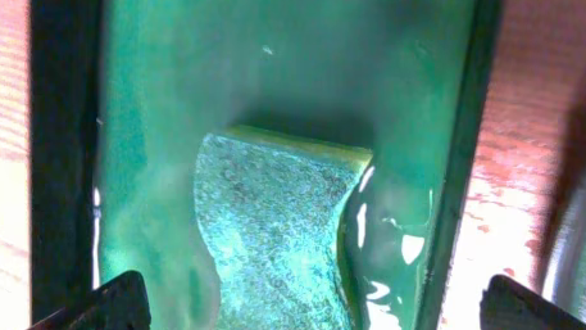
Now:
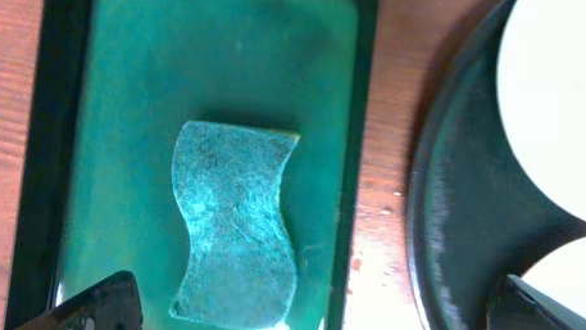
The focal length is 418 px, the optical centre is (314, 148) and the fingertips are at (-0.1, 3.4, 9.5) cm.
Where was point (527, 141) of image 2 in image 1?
out of view
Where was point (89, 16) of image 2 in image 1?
out of view
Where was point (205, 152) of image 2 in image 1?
[230, 180]
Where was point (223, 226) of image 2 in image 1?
[253, 284]
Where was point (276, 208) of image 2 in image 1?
[331, 261]
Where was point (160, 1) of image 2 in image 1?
out of view
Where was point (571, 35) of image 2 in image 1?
out of view
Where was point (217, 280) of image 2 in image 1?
out of view
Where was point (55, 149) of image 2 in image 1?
[74, 159]
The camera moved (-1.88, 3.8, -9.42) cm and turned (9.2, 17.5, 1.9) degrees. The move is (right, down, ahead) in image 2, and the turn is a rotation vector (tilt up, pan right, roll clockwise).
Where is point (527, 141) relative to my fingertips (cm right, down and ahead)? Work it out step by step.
In image 1: out of view, so can't triangulate
Depth by eye ≈ 24.7 cm
Right of the camera = (x - centre x) * depth / focal length = (527 - 314) * 24.7 / 418 = 12.6 cm
Down from the camera = (y - centre y) * depth / focal length = (141 - 148) * 24.7 / 418 = -0.4 cm
Offset = (right, down, depth) - fingertips = (12.6, -0.4, 24.7) - (-0.1, 3.4, 9.5) = (12.7, -3.8, 15.2) cm
Between the fingers? no
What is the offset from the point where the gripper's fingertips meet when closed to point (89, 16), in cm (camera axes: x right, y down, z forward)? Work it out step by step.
In image 1: out of view, so can't triangulate
Depth by eye ≈ 26.7 cm
Right of the camera ≈ -14.6 cm
Down from the camera ≈ -8.5 cm
Offset = (right, down, depth) - fingertips = (-14.6, -8.5, 26.7) - (-0.1, 3.4, 9.5) = (-14.5, -11.9, 17.2) cm
Between the fingers? no
